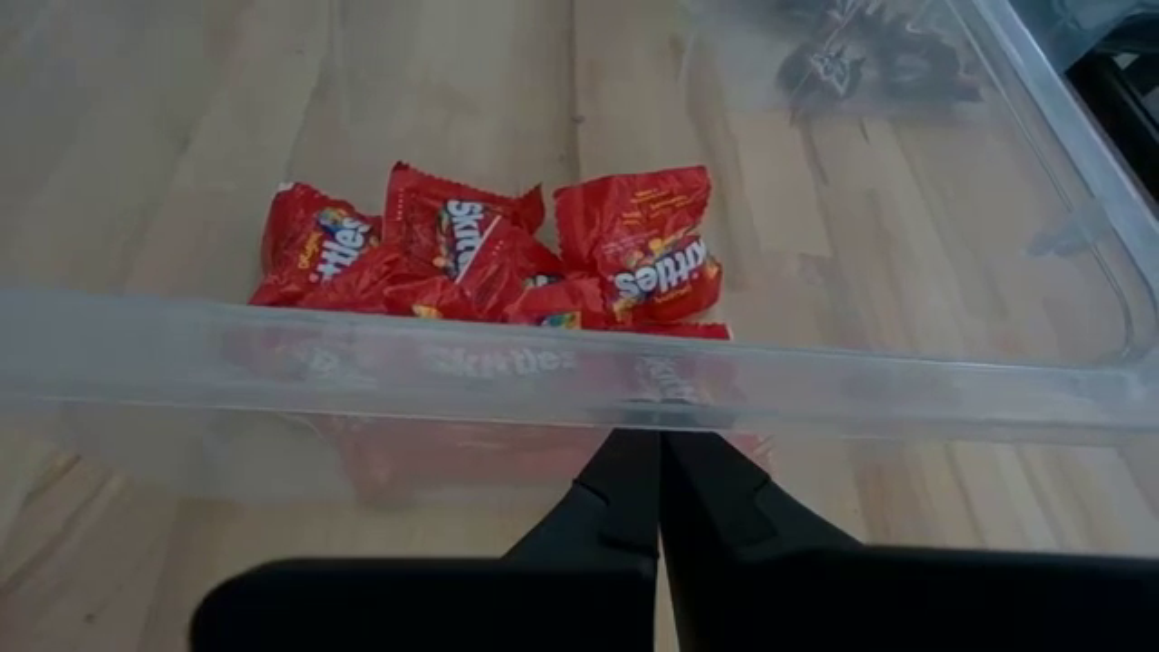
The shiny red candy packet at [629, 216] width, in cm? No need to be exact. Reply in plain English. Answer: I'd say 6 cm.
Report the depth value at the shiny red candy packet at [629, 216]. (Unit: cm) No need to be exact. Reply in plain English. Answer: Somewhere near 24 cm.
